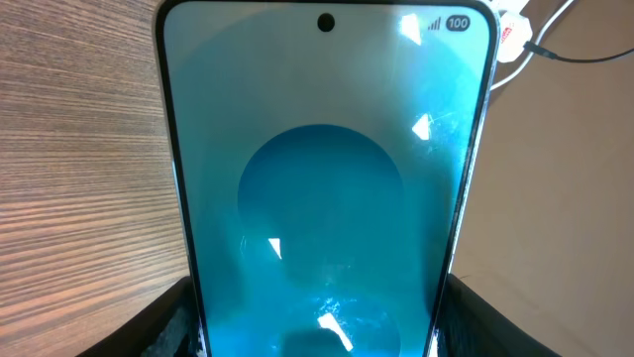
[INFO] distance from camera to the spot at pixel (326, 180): 78 mm
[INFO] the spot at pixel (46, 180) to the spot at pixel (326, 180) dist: 173 mm
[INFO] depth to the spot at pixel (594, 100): 672 mm
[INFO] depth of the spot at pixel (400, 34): 67 mm
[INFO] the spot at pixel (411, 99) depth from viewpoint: 71 mm
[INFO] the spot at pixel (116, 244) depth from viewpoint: 237 mm
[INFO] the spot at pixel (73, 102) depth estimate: 153 mm
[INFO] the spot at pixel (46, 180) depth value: 169 mm
